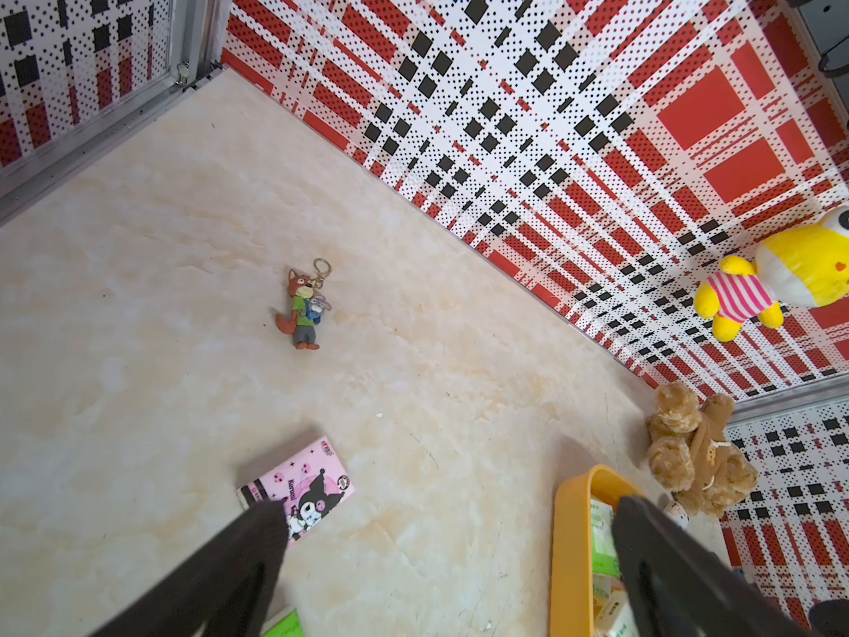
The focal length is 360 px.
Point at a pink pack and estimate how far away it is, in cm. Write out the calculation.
Location: (307, 481)
Edges: (280, 464), (317, 522)
Apparent size = √((317 − 280)² + (522 − 464)²) = 69 px
Real size ≈ 5.1 cm
Distance from the camera = focal length × real size ÷ apparent size = 360 × 5.1 ÷ 69 = 26.6 cm
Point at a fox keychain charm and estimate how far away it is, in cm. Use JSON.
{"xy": [311, 306], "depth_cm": 36.5}
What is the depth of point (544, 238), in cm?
63.3
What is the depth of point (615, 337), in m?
0.790
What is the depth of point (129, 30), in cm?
36.5
